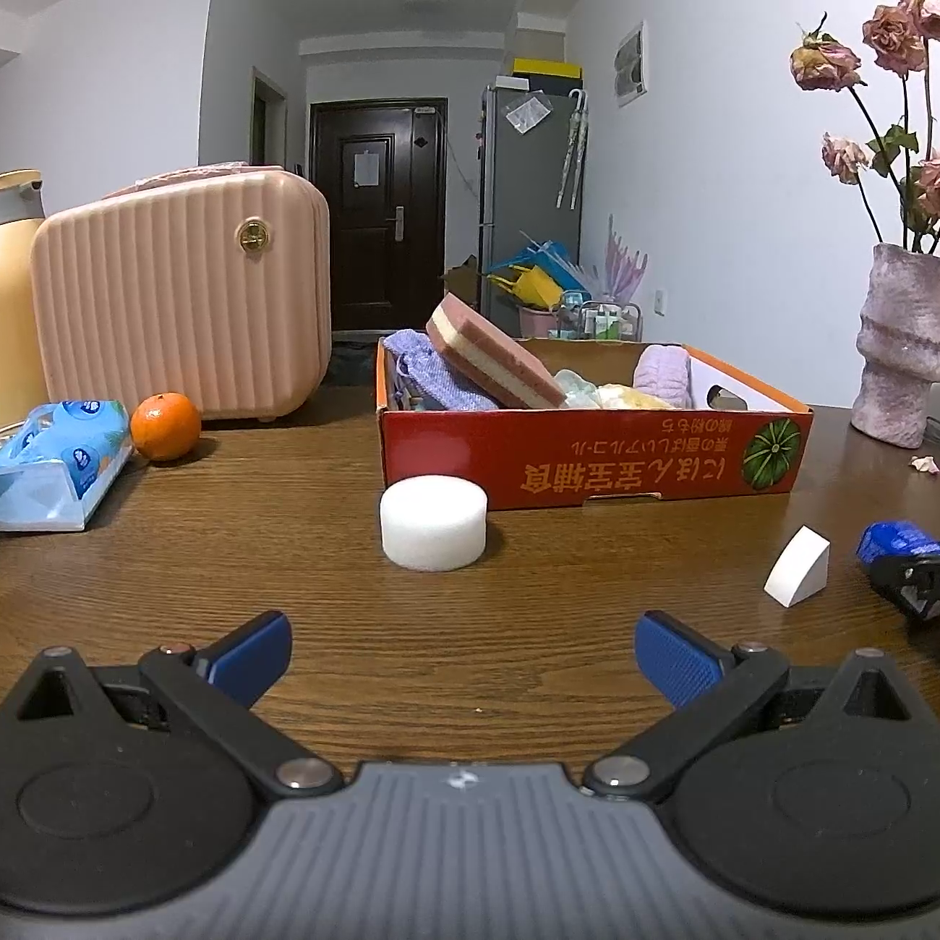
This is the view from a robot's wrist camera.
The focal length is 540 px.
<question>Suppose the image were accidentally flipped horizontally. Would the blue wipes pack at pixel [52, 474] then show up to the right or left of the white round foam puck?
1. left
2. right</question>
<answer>2</answer>
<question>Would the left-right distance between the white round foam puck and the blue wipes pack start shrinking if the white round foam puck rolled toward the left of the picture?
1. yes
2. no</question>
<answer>1</answer>
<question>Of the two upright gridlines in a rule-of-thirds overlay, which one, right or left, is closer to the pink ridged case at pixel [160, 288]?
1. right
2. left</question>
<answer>2</answer>
